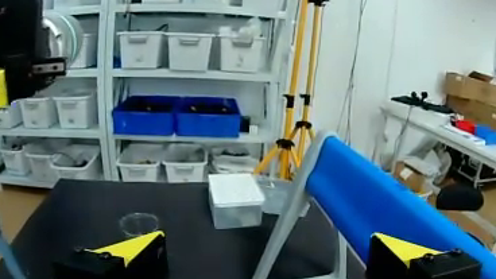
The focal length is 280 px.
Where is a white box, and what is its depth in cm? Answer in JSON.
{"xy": [235, 201], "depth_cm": 55.5}
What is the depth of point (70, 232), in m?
0.451
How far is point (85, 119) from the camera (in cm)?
165.2
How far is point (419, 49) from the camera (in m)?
2.637
